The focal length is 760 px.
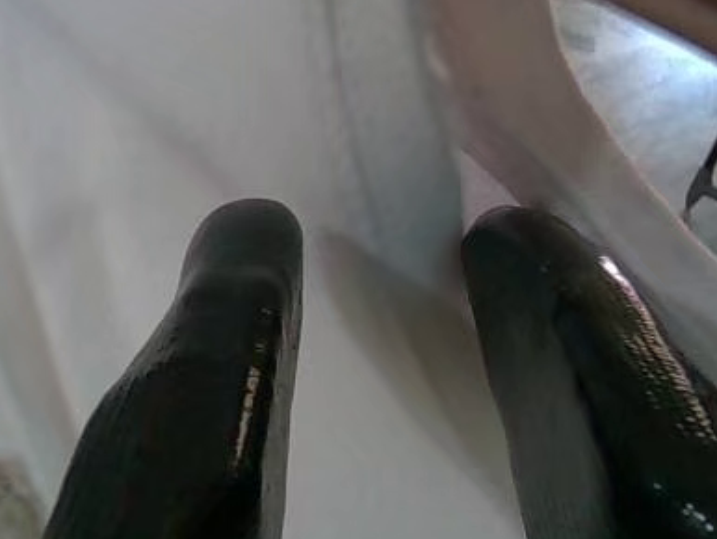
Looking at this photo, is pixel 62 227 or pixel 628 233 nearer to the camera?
pixel 628 233

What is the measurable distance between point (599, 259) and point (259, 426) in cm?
3.9

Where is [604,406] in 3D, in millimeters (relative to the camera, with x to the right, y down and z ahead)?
(21, 11, 65)

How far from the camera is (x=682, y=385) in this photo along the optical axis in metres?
0.07

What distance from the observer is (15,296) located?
0.743ft

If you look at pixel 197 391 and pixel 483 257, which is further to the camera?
pixel 483 257

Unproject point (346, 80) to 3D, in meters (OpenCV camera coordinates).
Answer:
(-0.001, -0.022, 0.086)

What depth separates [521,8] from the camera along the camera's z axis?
0.266 feet

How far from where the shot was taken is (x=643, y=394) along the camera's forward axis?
6.4cm

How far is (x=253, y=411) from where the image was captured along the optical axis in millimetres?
63

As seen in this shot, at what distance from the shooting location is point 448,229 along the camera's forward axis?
9.4 cm

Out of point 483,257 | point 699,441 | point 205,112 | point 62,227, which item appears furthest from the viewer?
point 62,227

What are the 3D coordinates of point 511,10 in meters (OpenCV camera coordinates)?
(0.017, -0.028, 0.081)

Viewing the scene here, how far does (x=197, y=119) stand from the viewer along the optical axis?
114 mm

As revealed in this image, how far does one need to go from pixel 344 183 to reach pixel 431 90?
1.8cm

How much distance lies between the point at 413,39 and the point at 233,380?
4.0 cm

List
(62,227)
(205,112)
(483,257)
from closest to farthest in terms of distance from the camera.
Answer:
(483,257), (205,112), (62,227)

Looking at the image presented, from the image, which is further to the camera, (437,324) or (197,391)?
(437,324)

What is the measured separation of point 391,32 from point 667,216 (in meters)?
0.05

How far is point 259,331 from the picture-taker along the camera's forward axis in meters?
0.07

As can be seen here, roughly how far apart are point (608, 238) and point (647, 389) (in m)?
0.04

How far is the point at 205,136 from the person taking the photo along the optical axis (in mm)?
116

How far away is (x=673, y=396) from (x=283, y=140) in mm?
58
